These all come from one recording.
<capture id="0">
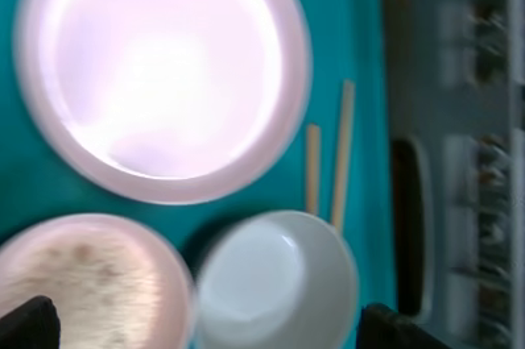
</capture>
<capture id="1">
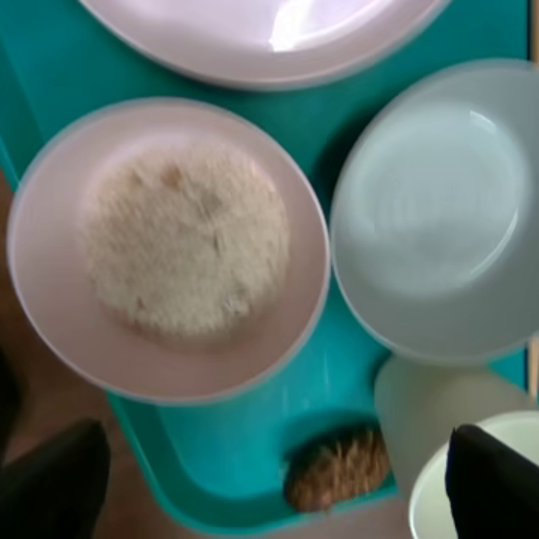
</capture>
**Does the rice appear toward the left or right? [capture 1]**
left

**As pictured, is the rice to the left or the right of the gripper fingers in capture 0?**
left

